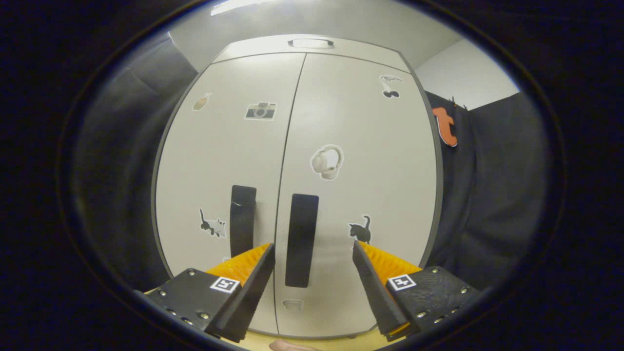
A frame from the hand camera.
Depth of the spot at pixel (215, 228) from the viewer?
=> Approximately 19.4 cm.
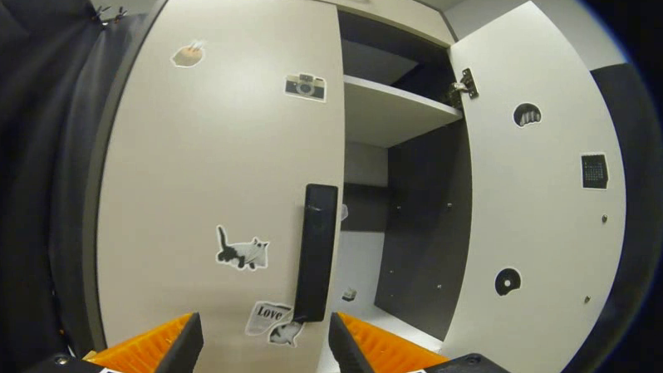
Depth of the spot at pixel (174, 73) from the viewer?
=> Approximately 21.5 cm.
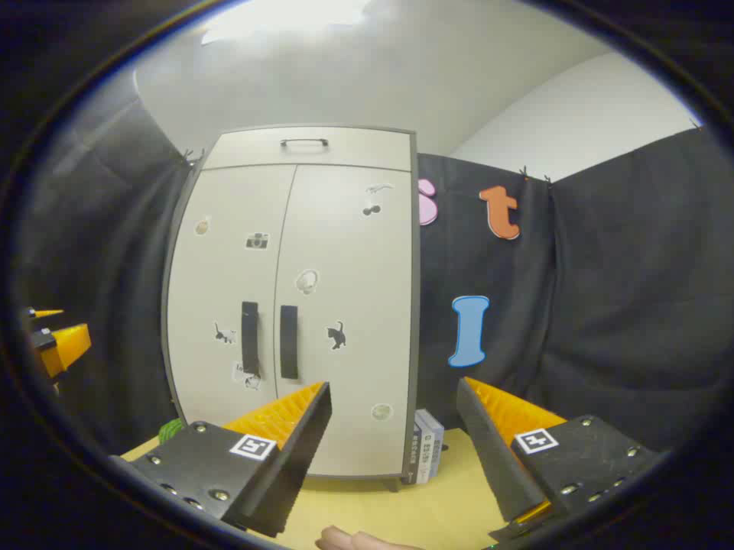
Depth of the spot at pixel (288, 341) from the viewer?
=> Approximately 40.3 cm.
